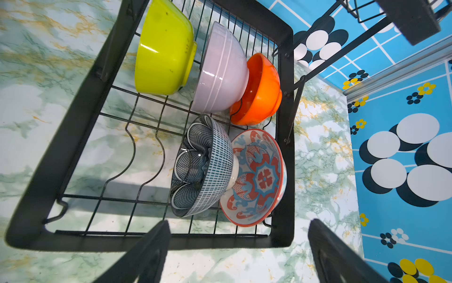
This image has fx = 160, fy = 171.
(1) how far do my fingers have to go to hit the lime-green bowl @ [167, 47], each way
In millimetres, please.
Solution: Left: 74 millimeters; up: 94 millimeters; forward: 129 millimeters
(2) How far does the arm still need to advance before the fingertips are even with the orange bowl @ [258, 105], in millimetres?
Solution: Approx. 156 millimeters
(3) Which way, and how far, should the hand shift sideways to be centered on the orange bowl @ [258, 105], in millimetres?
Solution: Right: 31 millimeters
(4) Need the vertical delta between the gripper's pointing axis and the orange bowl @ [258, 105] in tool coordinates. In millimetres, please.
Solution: Up: 27 millimeters
